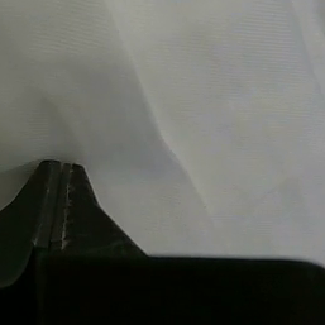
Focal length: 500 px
> Please estimate how far pixel <147, 14> lies from the fabric @ <191, 0>.
14 mm
> Determine whether pixel <277, 176> is positioned farther from the camera than pixel <61, 92>.
yes
> What's the distance from my viewpoint to the fabric @ <191, 0>?
143 mm
> What's the depth of pixel <320, 170> in this frame?
198 mm
